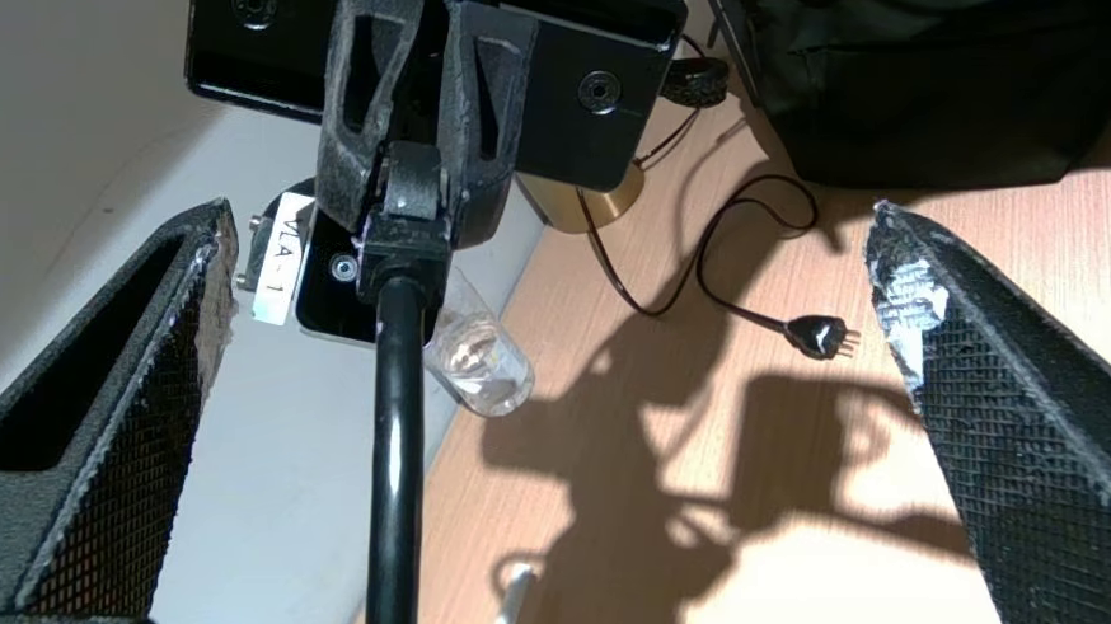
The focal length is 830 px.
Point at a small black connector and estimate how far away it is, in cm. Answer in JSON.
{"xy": [819, 336], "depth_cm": 63.8}
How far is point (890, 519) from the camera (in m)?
0.518
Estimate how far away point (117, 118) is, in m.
0.548
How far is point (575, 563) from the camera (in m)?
0.617
